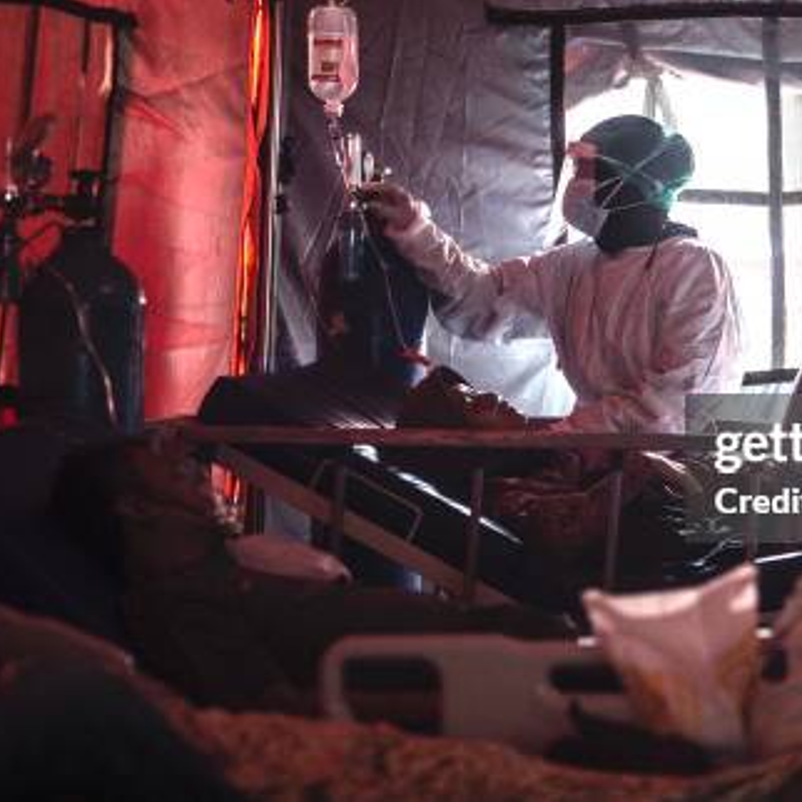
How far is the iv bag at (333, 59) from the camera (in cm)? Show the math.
Edge pixels: (331, 0), (334, 117)
Actual span ≈ 32.9 cm
Span in pixels = √((334 − 331)² + (117 − 0)²) = 117 px
Focal length ≈ 2250 px
Distance = focal length × actual span ÷ span in pixels = 2250 × 32.9 ÷ 117 = 632.7 cm
